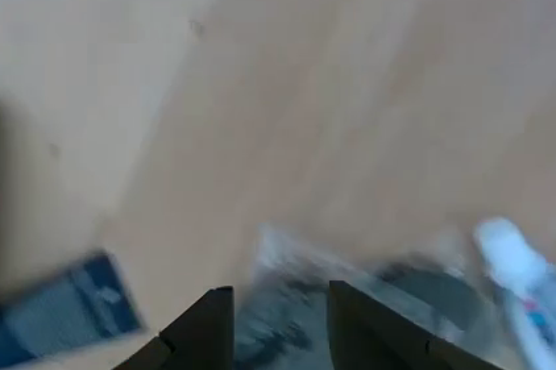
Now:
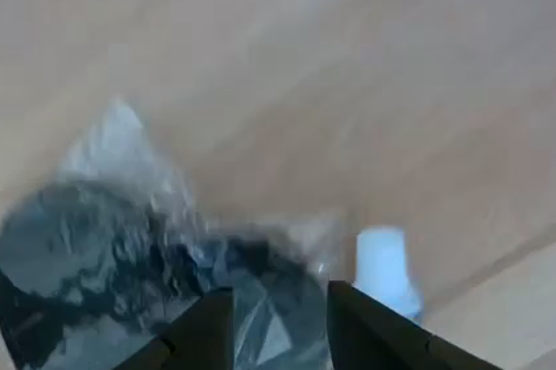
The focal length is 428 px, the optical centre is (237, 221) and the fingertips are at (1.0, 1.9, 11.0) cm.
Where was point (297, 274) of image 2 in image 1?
[441, 279]
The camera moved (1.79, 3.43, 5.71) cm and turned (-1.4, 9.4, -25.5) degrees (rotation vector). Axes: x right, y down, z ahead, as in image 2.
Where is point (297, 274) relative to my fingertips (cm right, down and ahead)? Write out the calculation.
In image 1: (441, 279)
Lens distortion: small
Without the rotation = (441, 279) rotated by (1.4, -9.4, 25.5) degrees = (323, 328)
Parallax in y = 328 - 274 = 54 px
Pixels from centre = 328 - 221 = 107 px
Depth = (focal length * move down - pixels from centre * move ahead) / parallax = (428 * 3.43 - 107 * 5.71) / 54 = (1468.04 - 610.97) / 54 = 857.07 / 54 = 15.9 cm
Right of the camera = (x - centre x) * depth / focal length = (297 - 237) * 15.9 / 428 = 2.2 cm
Down from the camera = (y - centre y) * depth / focal length = (274 - 221) * 15.9 / 428 = 2.0 cm
Offset = (right, down, depth) - fingertips = (2.2, 2.0, 15.9) - (1.0, 1.9, 11.0) = (1.2, 0.1, 4.9) cm
Between the fingers? no
